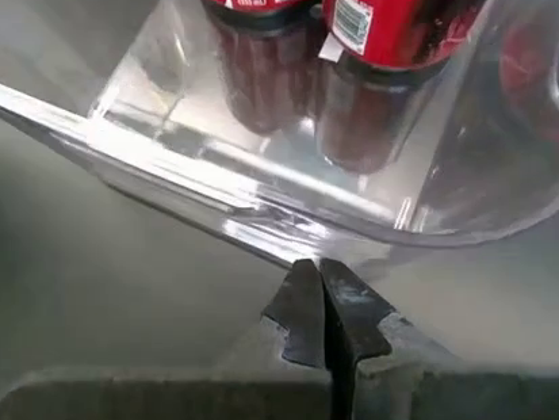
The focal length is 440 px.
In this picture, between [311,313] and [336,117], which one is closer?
[311,313]

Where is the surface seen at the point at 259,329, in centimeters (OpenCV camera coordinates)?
(-0.3, 1.9, 7.0)

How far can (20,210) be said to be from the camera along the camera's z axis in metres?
0.191

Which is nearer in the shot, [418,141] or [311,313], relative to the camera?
[311,313]

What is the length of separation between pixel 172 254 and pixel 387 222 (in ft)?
0.301

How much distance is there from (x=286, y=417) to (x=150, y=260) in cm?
16.2

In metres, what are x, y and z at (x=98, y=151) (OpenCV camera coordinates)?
(-0.082, -0.027, 0.196)

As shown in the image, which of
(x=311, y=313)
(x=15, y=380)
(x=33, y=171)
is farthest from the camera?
(x=33, y=171)

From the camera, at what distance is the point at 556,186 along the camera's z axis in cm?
19.0

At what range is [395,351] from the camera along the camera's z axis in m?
0.063

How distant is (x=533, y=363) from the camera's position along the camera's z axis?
17.0 cm

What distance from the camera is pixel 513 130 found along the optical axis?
198 mm

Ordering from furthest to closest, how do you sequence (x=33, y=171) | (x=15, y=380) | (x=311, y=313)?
(x=33, y=171) → (x=15, y=380) → (x=311, y=313)

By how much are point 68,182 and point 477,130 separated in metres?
0.185

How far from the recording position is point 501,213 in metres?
0.186

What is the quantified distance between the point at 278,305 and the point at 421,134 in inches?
5.59

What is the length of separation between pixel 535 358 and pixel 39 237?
210 mm

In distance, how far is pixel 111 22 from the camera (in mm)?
219

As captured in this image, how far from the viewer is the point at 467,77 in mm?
205

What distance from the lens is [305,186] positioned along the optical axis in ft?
0.616

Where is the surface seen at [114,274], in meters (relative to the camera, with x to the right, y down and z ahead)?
(-0.071, 0.028, 0.186)

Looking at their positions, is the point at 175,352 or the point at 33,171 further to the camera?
the point at 33,171

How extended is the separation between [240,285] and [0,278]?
0.105 metres
